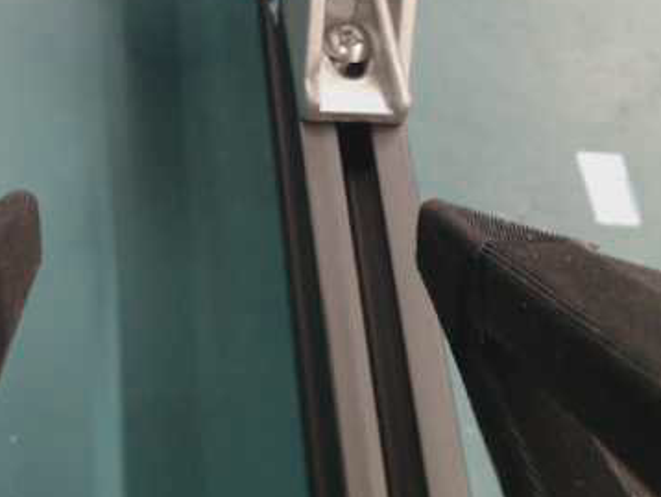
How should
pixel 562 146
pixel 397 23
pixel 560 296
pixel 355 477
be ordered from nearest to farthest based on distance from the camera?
pixel 560 296 < pixel 355 477 < pixel 397 23 < pixel 562 146

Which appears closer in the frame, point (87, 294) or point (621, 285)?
point (621, 285)

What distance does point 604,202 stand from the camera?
0.853 feet

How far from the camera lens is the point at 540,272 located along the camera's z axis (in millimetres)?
128

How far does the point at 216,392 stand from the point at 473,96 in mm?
94

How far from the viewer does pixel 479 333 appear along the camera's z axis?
0.489 ft

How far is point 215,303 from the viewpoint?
0.733 feet

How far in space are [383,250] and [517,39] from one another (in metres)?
0.100

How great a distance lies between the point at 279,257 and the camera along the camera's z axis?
0.232 meters

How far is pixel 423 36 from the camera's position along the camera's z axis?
0.270 metres

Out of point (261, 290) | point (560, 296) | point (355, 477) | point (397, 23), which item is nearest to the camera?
point (560, 296)

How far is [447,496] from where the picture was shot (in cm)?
17.7

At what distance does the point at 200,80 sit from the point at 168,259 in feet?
0.144

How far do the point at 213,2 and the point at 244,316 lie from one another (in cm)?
7.6

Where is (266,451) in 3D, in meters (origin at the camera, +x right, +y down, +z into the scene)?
(-0.011, 0.036, 0.212)

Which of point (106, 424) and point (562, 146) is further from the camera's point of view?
point (562, 146)

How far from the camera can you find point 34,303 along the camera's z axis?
0.213m

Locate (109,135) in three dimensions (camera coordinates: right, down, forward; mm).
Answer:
(-45, -23, 235)

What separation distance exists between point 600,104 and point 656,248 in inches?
1.47

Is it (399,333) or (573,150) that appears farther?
(573,150)

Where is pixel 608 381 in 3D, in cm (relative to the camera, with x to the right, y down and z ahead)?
(2.5, 1.2, 11.1)

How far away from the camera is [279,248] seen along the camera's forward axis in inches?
9.16

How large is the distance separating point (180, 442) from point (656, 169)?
0.416ft
